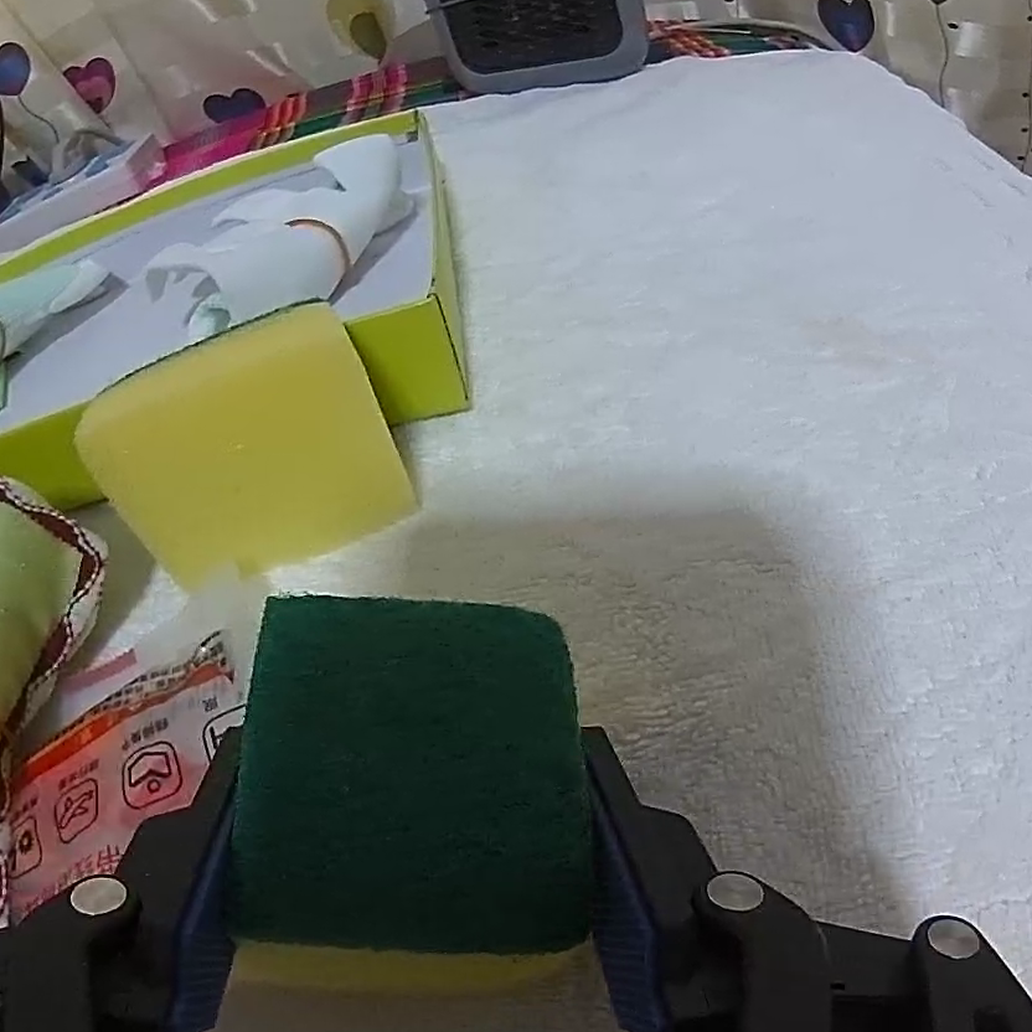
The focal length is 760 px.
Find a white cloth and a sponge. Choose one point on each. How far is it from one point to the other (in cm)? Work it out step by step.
White cloth: at (932, 577), depth ~ 12.1 cm
Sponge: at (408, 795), depth ~ 9.2 cm
Offset across the image ~ 10.3 cm
Depth offset = 12.1 - 9.2 = 2.9 cm
Straight-line distance = sqrt(offset across the image**2 + depth offset**2) = sqrt(10.3**2 + 2.9**2) = 10.7 cm
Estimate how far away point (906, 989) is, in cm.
6.0
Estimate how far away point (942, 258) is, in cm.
17.7
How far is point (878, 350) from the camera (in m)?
0.16
